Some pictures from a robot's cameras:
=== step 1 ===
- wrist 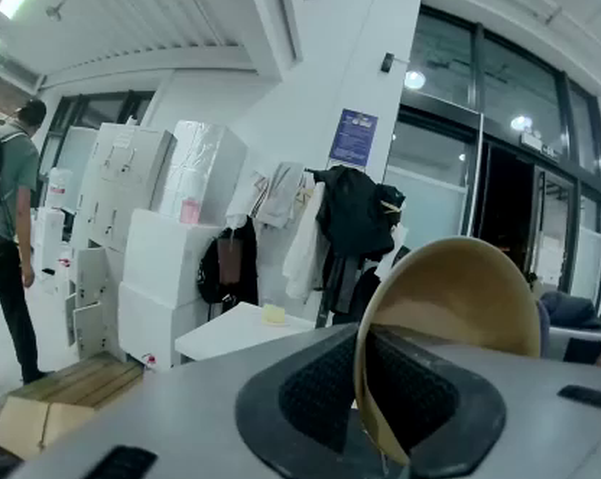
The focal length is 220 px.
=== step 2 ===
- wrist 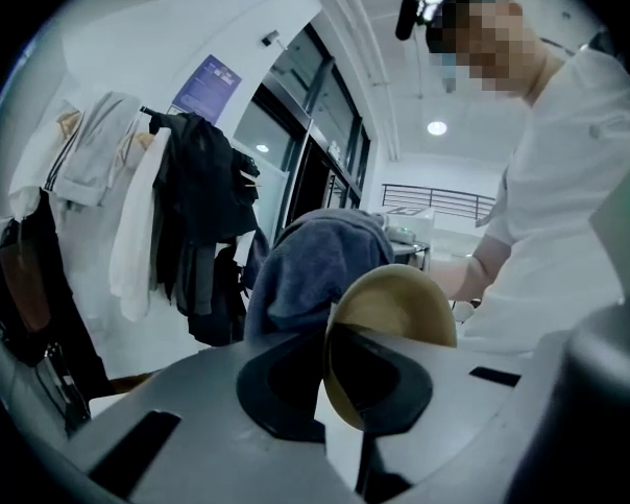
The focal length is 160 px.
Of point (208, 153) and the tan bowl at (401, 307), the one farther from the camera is point (208, 153).
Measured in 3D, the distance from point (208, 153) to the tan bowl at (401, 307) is seventy-five centimetres.
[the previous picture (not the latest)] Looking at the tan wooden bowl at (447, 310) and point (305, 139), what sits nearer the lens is the tan wooden bowl at (447, 310).
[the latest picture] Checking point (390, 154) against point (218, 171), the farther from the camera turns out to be point (390, 154).
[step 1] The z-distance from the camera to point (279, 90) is one hundred sixty-eight centimetres.
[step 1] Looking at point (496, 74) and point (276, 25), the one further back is point (496, 74).
